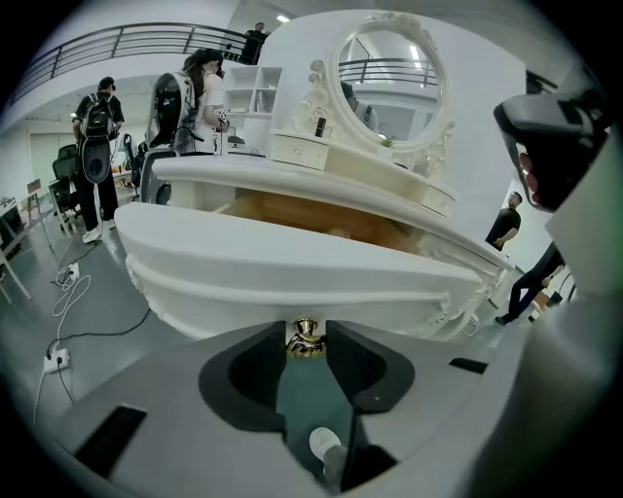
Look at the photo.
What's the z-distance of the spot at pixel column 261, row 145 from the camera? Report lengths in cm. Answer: 175.9 centimetres
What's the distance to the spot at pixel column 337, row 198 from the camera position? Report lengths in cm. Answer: 18.0 centimetres
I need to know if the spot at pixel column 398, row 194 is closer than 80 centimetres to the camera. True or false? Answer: true
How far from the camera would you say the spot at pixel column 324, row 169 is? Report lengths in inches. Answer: 17.5 inches
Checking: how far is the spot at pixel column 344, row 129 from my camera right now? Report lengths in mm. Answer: 431 millimetres
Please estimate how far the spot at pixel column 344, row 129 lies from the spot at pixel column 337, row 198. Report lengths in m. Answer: 0.448 metres
